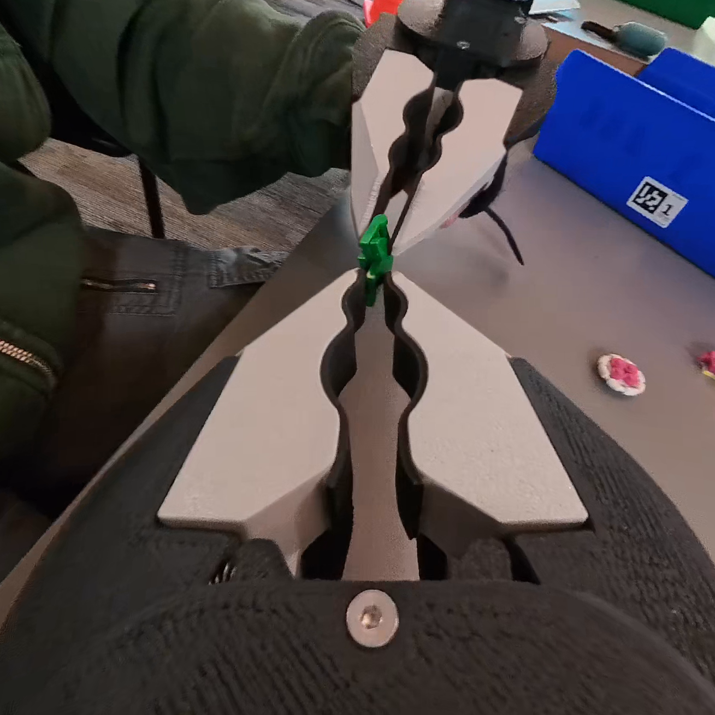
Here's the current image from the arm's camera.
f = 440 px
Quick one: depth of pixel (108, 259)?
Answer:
It's roughly 0.359 m from the lens.
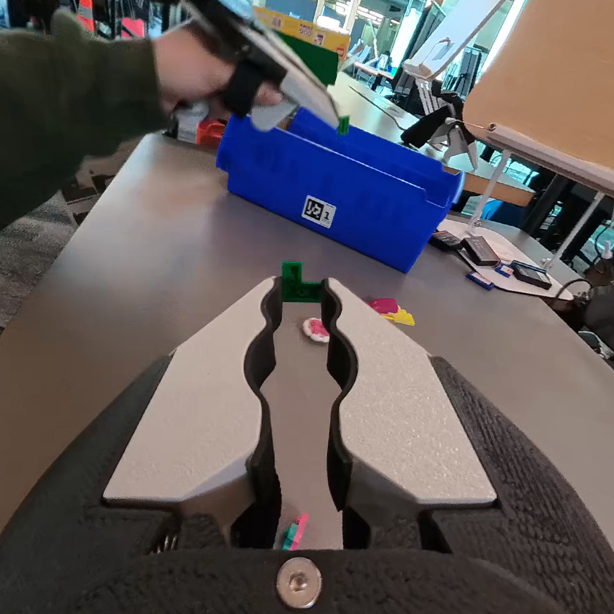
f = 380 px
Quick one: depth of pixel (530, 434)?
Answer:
It's roughly 0.310 m from the lens.
